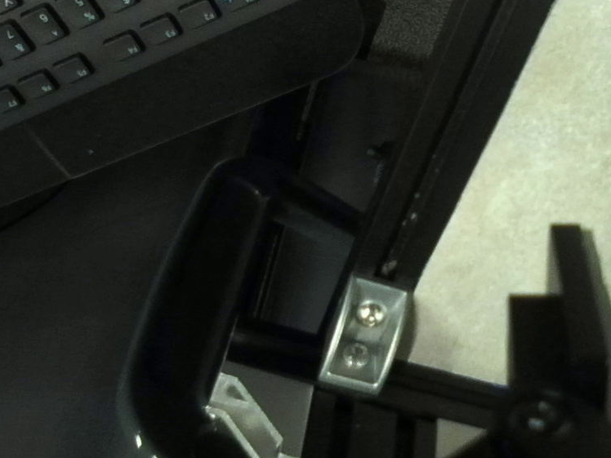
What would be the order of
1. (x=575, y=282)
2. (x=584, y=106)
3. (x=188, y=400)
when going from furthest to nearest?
(x=188, y=400)
(x=584, y=106)
(x=575, y=282)

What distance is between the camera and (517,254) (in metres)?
0.250

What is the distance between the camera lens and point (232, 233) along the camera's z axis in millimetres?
376

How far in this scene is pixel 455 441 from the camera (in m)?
0.267

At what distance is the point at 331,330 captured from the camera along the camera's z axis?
266mm

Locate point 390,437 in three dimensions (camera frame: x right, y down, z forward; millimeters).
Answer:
(26, 63, 262)

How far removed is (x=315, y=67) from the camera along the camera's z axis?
414 mm

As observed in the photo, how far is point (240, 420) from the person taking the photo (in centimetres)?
26.7

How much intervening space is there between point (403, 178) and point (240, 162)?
6.85 inches

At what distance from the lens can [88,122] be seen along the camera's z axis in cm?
45.4

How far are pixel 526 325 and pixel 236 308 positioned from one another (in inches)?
8.75

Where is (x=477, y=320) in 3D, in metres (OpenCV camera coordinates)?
(0.054, 0.029, 0.269)

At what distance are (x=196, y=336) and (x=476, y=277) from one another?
114 millimetres

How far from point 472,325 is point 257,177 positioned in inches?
6.33

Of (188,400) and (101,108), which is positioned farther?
(101,108)

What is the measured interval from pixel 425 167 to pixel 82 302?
0.548m

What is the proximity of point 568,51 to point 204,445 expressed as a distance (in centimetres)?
17.2

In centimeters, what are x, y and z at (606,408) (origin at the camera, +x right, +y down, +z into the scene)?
(3.8, 2.3, 10.7)

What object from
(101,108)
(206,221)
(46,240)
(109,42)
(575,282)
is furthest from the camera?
(46,240)

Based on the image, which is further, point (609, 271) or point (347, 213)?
point (347, 213)

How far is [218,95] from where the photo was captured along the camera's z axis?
1.420 ft

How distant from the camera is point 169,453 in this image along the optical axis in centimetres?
29.0

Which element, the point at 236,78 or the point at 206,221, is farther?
the point at 236,78
